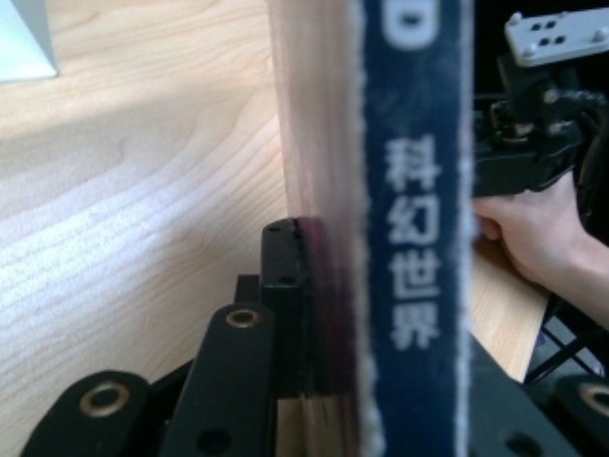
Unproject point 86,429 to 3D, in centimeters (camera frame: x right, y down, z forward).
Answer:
(-2.9, 2.7, 5.3)

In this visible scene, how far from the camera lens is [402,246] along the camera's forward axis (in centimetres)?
4.0

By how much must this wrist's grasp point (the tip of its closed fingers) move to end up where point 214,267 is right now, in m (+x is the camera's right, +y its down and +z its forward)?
(-0.046, 0.012, 0.094)

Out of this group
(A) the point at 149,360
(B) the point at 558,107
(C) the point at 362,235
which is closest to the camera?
(C) the point at 362,235

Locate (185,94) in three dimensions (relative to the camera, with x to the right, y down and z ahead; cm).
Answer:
(-7.7, -8.7, 26.2)

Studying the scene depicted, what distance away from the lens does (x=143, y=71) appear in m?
0.25

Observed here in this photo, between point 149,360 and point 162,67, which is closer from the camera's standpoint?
point 149,360

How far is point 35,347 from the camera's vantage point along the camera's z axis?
0.488ft

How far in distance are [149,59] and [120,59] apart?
0.02 meters

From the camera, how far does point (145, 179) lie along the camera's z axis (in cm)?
21.3

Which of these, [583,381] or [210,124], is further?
[210,124]

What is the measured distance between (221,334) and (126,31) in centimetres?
26.5

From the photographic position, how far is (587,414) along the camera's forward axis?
0.06 meters

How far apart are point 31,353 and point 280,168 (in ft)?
0.57

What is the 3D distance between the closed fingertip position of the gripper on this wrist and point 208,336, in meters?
0.05

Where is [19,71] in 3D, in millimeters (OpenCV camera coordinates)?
(-150, -83, 205)

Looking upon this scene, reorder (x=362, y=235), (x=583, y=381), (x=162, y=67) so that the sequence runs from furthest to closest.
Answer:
1. (x=162, y=67)
2. (x=583, y=381)
3. (x=362, y=235)

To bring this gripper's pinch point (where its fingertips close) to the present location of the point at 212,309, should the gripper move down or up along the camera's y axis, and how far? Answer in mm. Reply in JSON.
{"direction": "down", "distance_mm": 31}

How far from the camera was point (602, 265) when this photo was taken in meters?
0.29

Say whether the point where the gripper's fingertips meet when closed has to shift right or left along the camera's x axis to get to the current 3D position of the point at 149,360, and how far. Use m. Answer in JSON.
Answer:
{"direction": "left", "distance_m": 0.065}

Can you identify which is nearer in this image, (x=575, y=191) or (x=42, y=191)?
(x=42, y=191)

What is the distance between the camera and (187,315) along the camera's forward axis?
7.36 inches

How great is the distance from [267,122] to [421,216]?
0.26 m

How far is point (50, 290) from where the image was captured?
16.2 centimetres

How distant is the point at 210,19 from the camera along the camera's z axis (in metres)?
0.32

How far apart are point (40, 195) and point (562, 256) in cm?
31.3

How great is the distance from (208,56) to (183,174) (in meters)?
0.11
